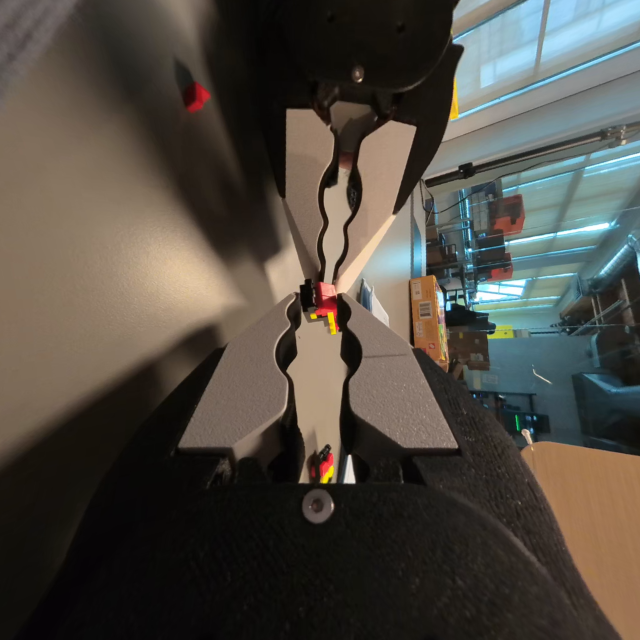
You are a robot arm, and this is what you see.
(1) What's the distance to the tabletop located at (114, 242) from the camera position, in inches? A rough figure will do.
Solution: I'd estimate 4 inches.
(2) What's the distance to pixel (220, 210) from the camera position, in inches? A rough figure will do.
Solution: I'd estimate 6 inches.
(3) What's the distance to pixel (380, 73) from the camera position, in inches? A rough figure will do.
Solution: I'd estimate 5 inches.
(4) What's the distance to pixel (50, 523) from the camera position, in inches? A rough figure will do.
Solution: I'd estimate 3 inches.
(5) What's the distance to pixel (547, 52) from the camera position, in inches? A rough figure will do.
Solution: I'd estimate 91 inches.
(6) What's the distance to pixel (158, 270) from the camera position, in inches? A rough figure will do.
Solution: I'd estimate 4 inches.
